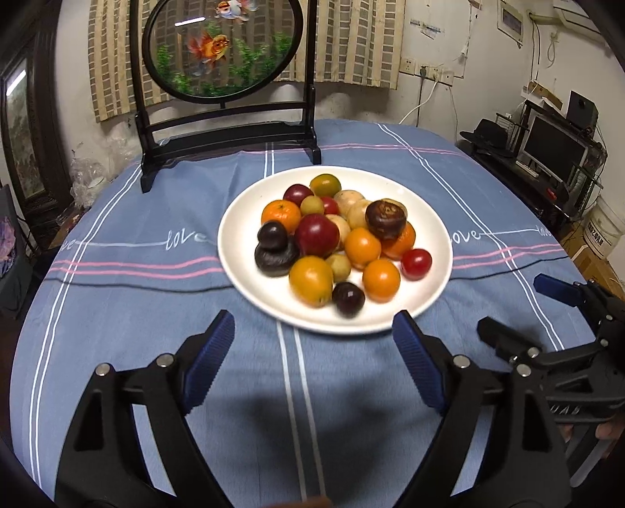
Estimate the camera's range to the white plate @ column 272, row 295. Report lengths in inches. Roughly 8.4 inches.
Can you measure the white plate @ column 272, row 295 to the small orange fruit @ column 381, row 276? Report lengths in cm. Roughly 9.8 centimeters.
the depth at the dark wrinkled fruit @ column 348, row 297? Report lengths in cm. Roughly 18.7 centimeters.
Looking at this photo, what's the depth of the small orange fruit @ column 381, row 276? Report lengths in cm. Roughly 20.2 centimeters.
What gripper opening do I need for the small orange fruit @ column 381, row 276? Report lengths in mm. Roughly 34 millimeters.
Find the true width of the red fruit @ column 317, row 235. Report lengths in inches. Roughly 1.6 inches.
